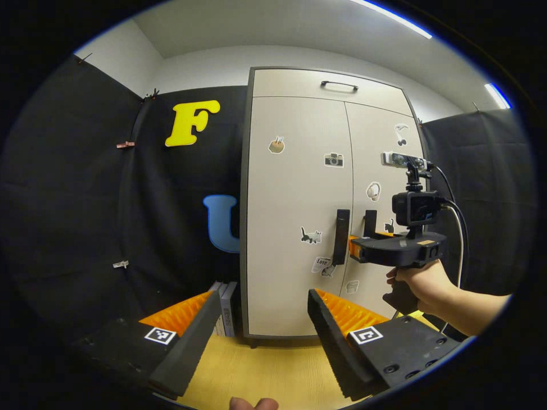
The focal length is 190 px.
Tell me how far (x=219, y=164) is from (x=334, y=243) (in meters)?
0.66

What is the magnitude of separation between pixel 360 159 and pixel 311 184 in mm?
153

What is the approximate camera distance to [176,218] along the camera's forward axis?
2.703ft

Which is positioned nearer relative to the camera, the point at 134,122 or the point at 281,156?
the point at 281,156

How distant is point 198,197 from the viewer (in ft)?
2.71

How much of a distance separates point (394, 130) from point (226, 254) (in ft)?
2.93

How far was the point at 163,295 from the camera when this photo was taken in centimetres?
82.4

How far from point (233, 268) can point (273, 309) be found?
1.470 ft

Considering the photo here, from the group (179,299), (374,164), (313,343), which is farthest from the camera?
(179,299)

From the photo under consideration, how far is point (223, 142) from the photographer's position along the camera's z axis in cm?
82.6

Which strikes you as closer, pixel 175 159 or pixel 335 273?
pixel 335 273

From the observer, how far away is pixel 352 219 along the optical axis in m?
0.42

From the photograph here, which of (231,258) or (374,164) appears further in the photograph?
(231,258)

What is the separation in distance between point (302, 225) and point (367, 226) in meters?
0.16

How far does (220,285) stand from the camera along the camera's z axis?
2.143ft

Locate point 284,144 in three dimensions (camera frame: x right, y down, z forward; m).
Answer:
(0.028, -0.166, 0.418)

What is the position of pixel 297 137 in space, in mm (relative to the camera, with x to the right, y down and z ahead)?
(60, -188, 417)

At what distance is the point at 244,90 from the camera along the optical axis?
0.83 metres

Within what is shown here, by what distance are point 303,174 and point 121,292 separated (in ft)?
3.70

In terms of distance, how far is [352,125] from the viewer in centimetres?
41.3

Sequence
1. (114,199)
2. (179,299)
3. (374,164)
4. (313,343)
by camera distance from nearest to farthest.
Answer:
(374,164) → (313,343) → (114,199) → (179,299)

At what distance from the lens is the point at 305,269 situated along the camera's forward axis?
42.8 cm

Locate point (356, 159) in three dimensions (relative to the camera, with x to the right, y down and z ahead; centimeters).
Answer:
(21.0, -13.1, 41.4)
